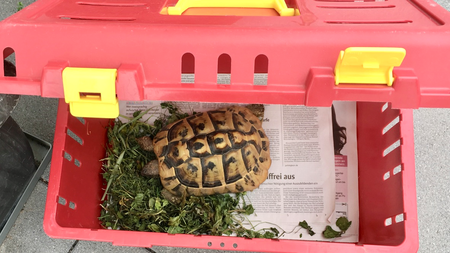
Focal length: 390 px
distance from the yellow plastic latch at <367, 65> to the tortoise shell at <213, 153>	26.5 cm
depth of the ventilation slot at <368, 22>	41.8 cm
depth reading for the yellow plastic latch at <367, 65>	37.9 cm
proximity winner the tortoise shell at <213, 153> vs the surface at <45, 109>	The tortoise shell at <213, 153>
